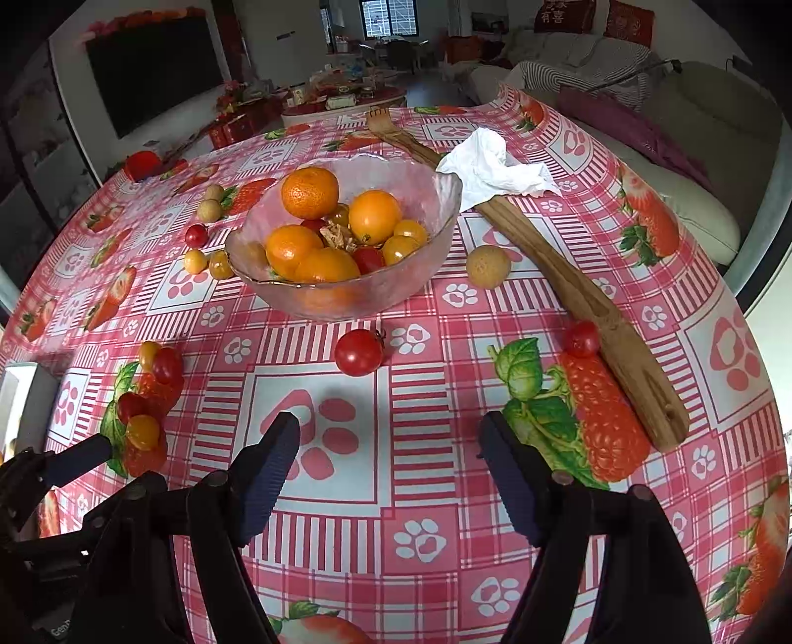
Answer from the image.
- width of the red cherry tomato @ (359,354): 22 millimeters.
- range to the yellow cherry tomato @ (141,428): 119 millimeters.
